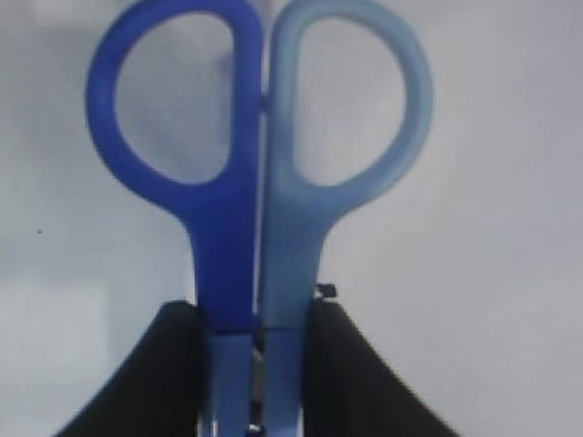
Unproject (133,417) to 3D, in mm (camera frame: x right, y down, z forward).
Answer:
(-18, 23, 83)

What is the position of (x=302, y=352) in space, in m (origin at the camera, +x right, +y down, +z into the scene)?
(0.002, 0.021, 0.116)

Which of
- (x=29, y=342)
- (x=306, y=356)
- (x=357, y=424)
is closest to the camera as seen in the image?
(x=357, y=424)

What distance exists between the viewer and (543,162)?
0.174 meters

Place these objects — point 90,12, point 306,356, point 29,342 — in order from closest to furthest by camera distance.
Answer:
point 306,356 → point 90,12 → point 29,342

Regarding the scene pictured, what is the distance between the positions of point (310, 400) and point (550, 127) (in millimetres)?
98

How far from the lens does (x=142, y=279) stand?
16.3 centimetres

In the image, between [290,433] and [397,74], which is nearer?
[290,433]

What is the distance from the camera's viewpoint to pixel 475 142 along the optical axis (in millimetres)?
169

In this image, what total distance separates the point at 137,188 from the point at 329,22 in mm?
68

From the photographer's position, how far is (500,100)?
167mm

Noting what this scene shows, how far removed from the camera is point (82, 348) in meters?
0.166

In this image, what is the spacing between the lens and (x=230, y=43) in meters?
0.150

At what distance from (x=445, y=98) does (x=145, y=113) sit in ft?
0.224

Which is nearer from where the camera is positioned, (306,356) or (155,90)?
(306,356)

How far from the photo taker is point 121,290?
0.536ft

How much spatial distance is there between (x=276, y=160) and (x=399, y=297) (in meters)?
0.080

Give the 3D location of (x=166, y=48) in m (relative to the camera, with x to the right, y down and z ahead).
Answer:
(-0.027, -0.036, 0.148)

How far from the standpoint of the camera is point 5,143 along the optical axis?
0.484 feet

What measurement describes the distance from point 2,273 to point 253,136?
81 millimetres

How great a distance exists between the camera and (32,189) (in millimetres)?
152

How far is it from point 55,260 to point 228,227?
65 millimetres

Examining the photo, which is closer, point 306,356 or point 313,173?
point 306,356
